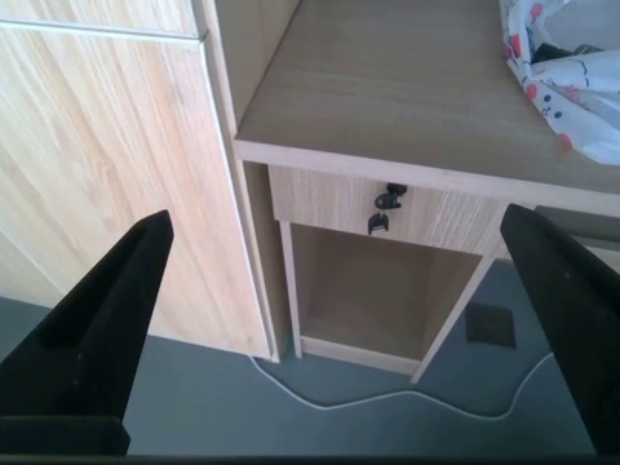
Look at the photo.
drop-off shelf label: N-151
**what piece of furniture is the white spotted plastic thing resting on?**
desk

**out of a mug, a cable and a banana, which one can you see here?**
cable

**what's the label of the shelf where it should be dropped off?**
it should go to the shelf labelled N-151.

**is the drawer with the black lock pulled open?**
no, the drawer is shut.

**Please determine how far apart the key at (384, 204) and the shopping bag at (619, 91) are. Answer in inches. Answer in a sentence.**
A string stretched from the key at (384, 204) to the shopping bag at (619, 91) would measure 9 in.

